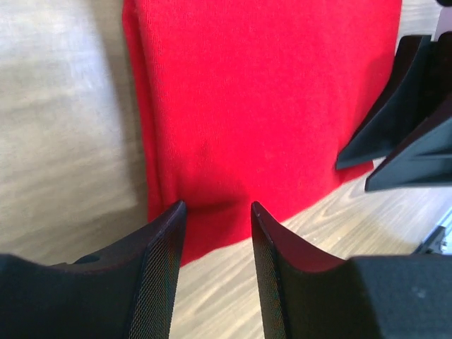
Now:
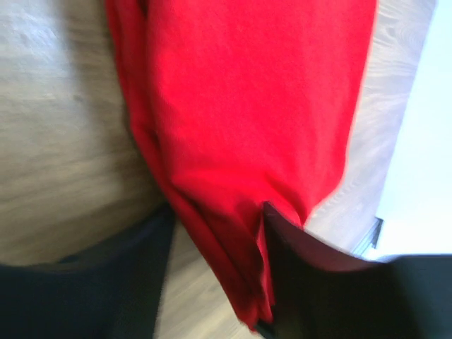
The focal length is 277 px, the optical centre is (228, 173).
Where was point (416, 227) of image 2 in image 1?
out of view
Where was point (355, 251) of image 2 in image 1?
[448, 214]
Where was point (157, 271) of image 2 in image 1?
on the gripper
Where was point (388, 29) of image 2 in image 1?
out of view
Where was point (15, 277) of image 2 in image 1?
on the gripper
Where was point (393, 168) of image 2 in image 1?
out of view
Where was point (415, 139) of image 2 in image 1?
out of view
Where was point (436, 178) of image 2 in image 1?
out of view
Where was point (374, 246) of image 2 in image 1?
out of view
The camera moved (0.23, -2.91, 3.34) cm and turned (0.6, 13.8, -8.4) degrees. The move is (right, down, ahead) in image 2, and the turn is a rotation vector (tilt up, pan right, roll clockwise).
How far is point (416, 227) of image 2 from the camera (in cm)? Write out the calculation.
Match in image 1: out of view, so can't triangulate
Depth by eye ≈ 66.2 cm
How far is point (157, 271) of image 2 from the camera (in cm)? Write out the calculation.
Match in image 1: it moves with the camera, so can't triangulate
Depth by eye ≈ 11.4 cm
